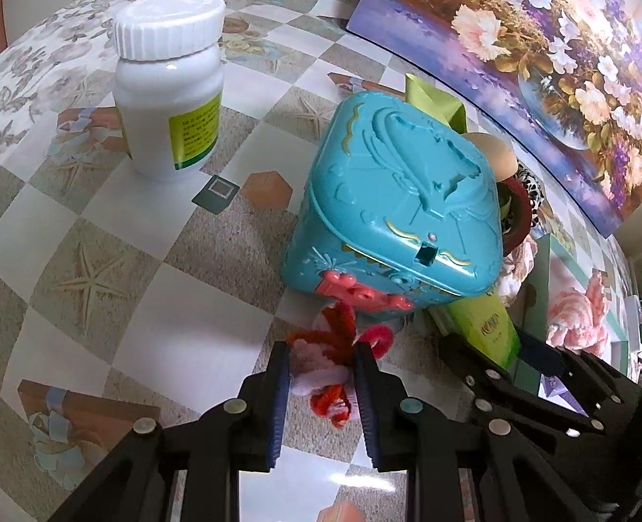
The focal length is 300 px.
<question>Which object, the point at (385, 356) or the point at (317, 354), has more distance to the camera?</question>
<answer>The point at (385, 356).</answer>
<question>Which object, the point at (378, 392) or the point at (486, 114), has more distance to the camera?</question>
<answer>The point at (486, 114).</answer>
<question>Which object, the point at (483, 111) or the point at (528, 426), has more distance to the camera?</question>
<answer>The point at (483, 111).</answer>
<question>From this vantage point, how far off is the point at (406, 199)? [cm]</question>
<answer>9.1 cm.</answer>
<question>The point at (317, 354) from the point at (385, 356), distance? [cm]</question>
<answer>6.0 cm.</answer>
